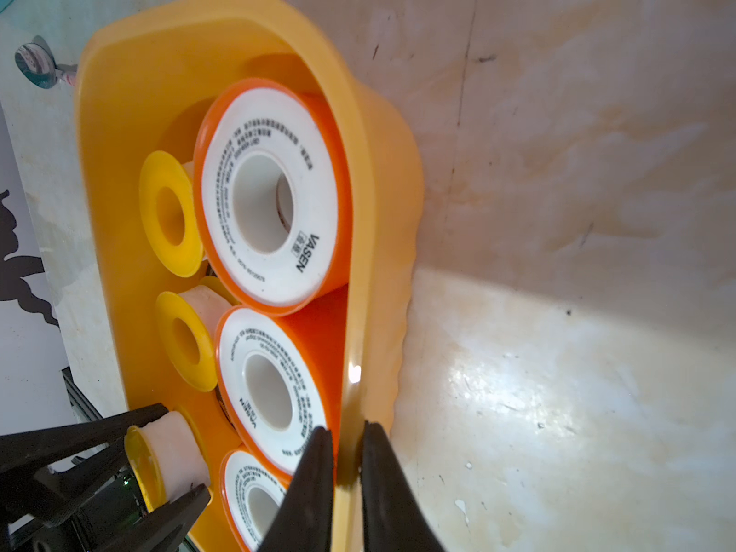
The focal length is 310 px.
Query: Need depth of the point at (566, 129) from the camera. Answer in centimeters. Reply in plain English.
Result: The depth is 10 centimeters.
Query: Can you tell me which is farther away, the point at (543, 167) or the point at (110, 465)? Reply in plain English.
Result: The point at (110, 465) sits farther back.
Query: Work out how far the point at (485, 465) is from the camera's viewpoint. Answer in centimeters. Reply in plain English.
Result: Somewhere near 14 centimeters.
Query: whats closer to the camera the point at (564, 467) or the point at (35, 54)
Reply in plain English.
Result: I'd say the point at (564, 467).
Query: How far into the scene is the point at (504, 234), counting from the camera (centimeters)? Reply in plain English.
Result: 12 centimeters.
